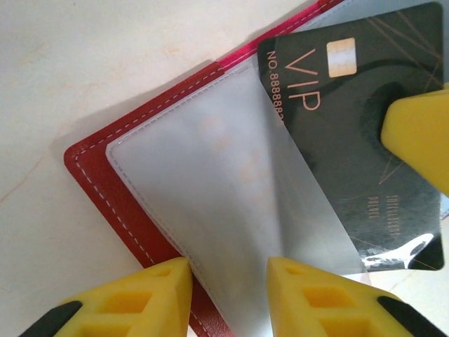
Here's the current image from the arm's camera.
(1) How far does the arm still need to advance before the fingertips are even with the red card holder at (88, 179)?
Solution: 0.6 cm
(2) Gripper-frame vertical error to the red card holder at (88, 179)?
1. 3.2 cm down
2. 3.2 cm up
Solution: 2
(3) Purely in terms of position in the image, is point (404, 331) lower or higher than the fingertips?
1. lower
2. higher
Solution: 1
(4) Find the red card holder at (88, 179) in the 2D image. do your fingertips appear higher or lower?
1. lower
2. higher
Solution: 1
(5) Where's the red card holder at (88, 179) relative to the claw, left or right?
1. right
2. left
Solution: 2
